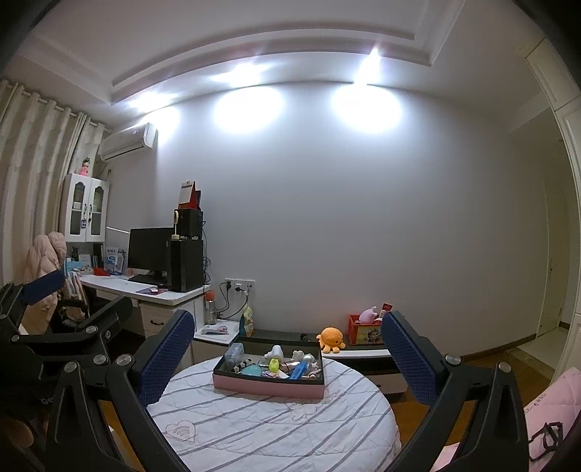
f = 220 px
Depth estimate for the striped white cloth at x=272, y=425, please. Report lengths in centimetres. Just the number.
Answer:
36.2
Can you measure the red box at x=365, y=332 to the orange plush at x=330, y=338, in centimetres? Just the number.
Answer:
26.1
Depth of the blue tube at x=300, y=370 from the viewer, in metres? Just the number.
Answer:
0.525
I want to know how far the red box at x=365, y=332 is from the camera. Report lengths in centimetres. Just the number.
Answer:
138.7
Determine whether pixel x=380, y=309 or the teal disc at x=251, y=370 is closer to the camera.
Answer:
teal disc at x=251, y=370
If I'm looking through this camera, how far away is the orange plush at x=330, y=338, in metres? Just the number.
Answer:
1.331
